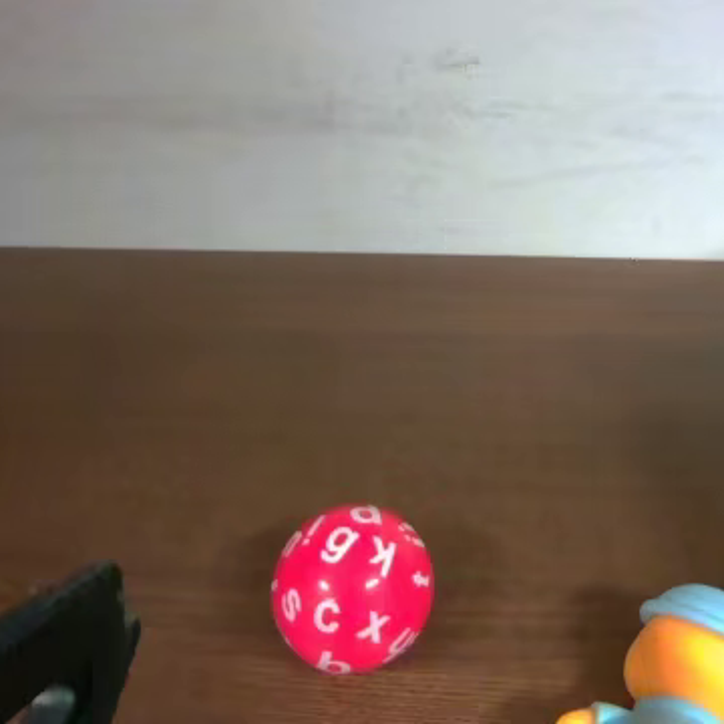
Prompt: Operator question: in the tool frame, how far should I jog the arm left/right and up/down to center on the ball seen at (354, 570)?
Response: left: 3.2 cm, down: 9.4 cm

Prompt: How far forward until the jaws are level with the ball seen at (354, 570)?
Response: 10.3 cm

